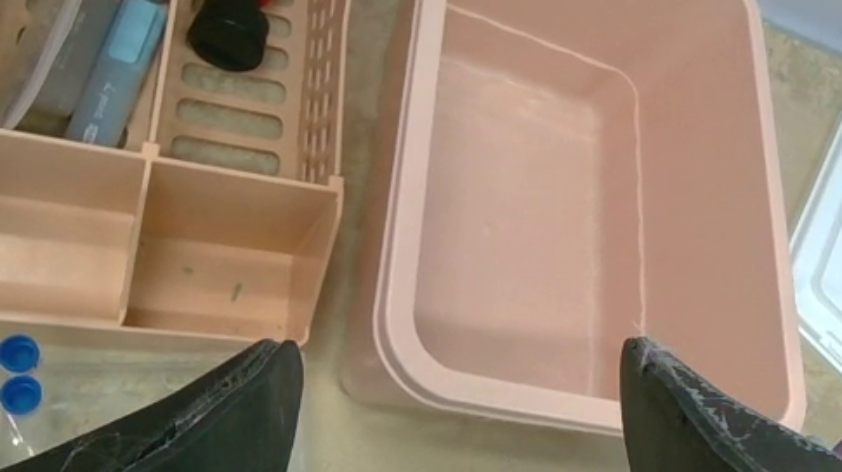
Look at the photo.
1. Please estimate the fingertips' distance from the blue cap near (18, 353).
20.6 cm
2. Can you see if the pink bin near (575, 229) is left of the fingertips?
No
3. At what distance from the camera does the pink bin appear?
50.9 cm
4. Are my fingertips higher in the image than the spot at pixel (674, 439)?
Yes
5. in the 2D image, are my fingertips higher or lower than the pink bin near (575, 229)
Lower
